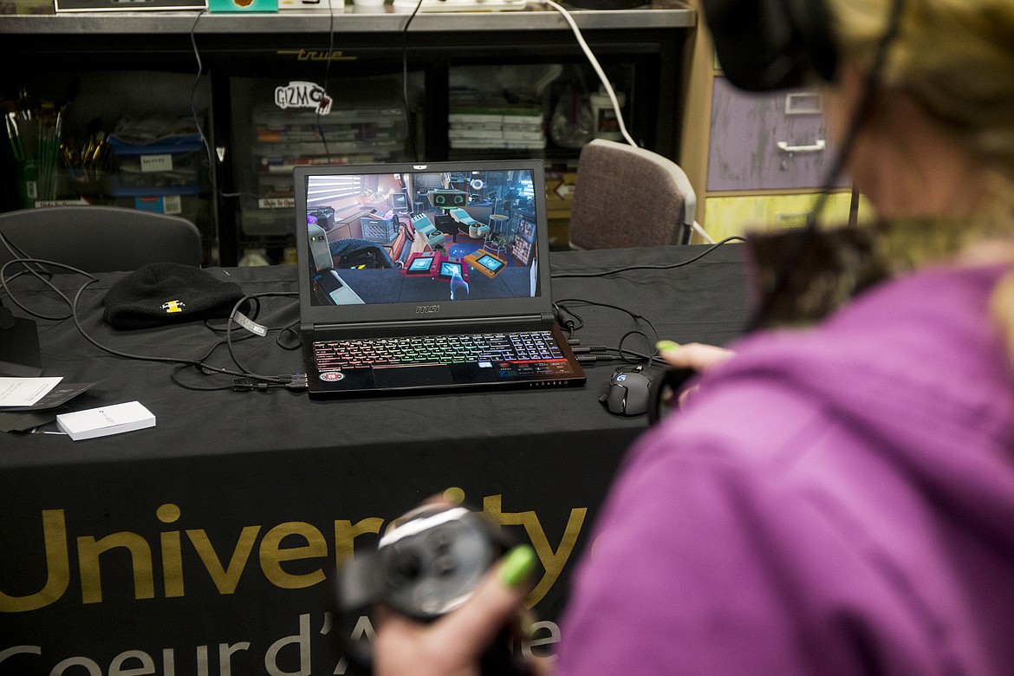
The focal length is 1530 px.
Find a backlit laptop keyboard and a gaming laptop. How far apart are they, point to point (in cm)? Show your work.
Backlit laptop keyboard: pixel (437, 350), depth ≈ 221.0 cm
Gaming laptop: pixel (427, 279), depth ≈ 228.5 cm
Gap in the image plane ≈ 10.7 cm
Depth gap = 228.5 - 221.0 = 7.5 cm
Straight-line distance = sqrt(gap in the image plane^2 + depth gap^2) = sqrt(10.7^2 + 7.5^2) = 13.1 cm
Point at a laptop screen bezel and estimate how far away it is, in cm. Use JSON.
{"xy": [413, 307], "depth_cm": 227.8}
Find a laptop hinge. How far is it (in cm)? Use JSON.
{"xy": [435, 323], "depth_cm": 227.8}
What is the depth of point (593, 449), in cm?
206.2
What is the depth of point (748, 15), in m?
1.34
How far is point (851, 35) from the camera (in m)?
1.19
